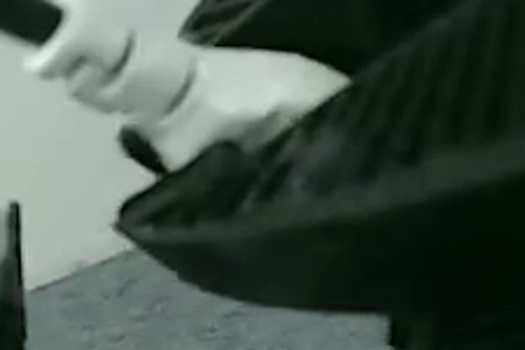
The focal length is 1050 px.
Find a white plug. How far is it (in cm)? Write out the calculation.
Pixel: (190, 99)
Edge pixels: (161, 162), (193, 47)
Span in the image = √((193 - 161)² + (162 - 47)²) = 119 px
Actual span ≈ 1.4 cm
Depth = focal length × actual span / span in the image = 1050 × 1.4 / 119 = 12.4 cm
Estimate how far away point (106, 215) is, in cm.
59.9
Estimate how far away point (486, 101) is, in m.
0.080
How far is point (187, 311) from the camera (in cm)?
53.3
